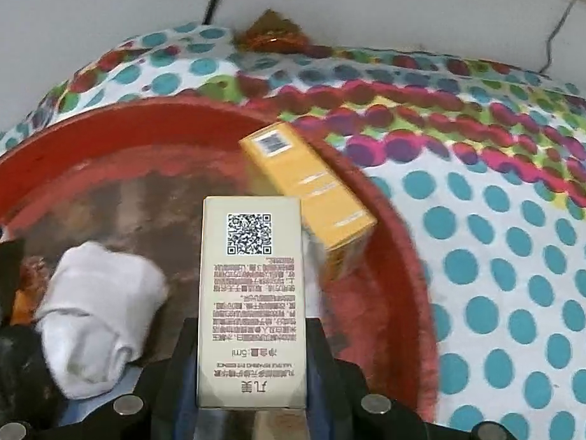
The width across the QR code works out to 1.3 centimeters.
The rolled white sock is at a depth of 17.4 centimeters.
From the rolled white sock near [102, 314] to the red round tray near [414, 308] it is 15.1 centimeters.
As for the QR code and the red round tray, the farther away is the red round tray.
